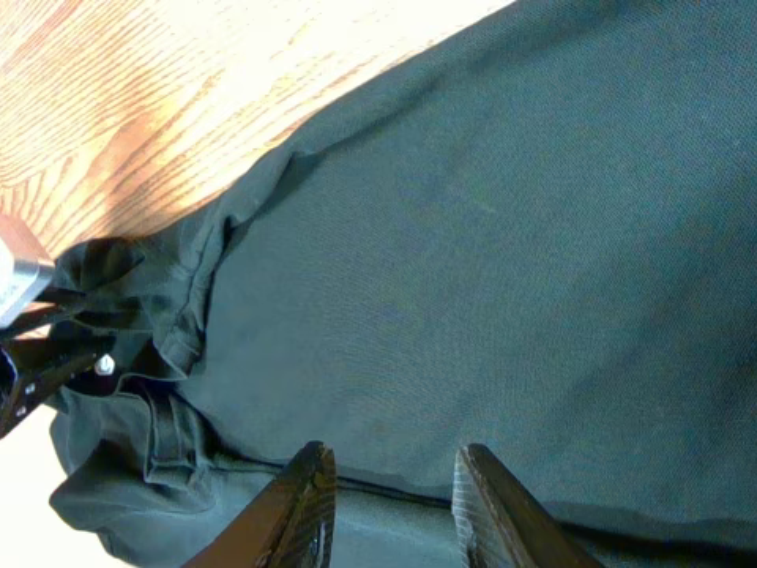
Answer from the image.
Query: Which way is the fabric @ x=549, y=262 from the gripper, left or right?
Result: Right.
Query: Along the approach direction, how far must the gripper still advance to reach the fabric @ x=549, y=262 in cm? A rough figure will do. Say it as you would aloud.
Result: Eleven centimetres.
